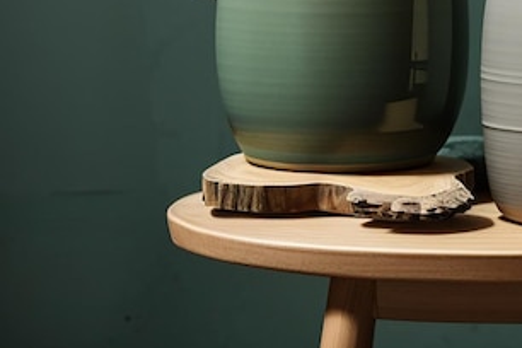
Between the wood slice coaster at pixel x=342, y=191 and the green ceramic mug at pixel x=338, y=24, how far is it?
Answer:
about 9 cm
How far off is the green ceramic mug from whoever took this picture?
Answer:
about 125 cm
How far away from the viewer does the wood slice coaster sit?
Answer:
about 123 cm
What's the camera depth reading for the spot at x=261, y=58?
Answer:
about 126 cm
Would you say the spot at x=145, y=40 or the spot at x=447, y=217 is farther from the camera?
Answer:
the spot at x=145, y=40
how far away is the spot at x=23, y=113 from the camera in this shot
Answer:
about 156 cm
